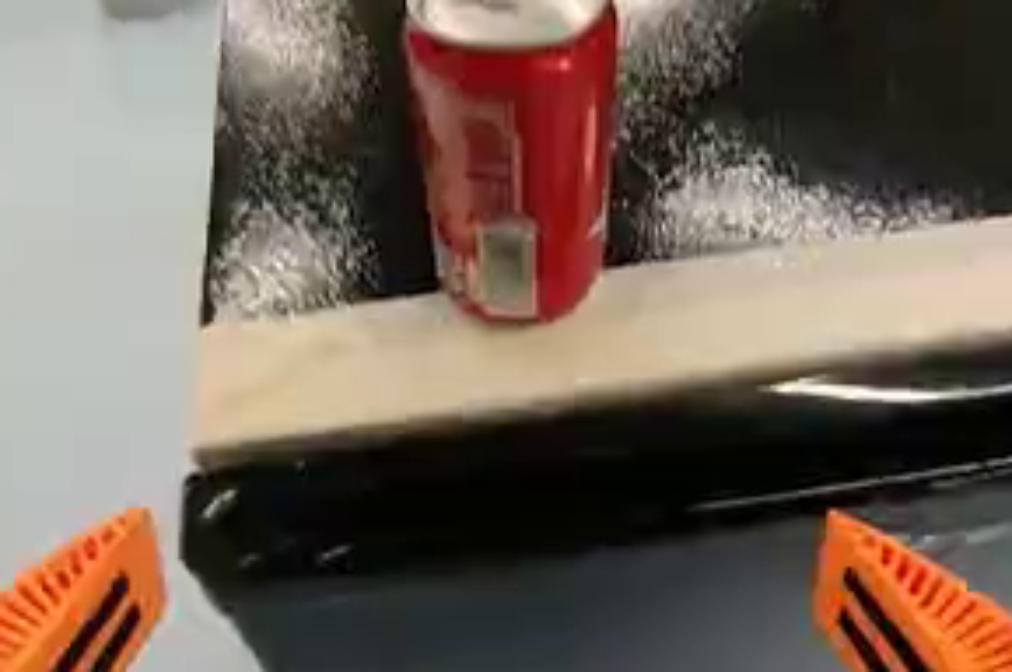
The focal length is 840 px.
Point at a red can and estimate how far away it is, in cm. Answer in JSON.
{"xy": [513, 15], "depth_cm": 21.2}
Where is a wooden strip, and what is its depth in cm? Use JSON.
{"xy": [397, 365], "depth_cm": 27.2}
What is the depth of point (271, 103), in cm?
37.6
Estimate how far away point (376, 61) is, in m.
0.391
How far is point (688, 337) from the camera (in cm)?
27.7
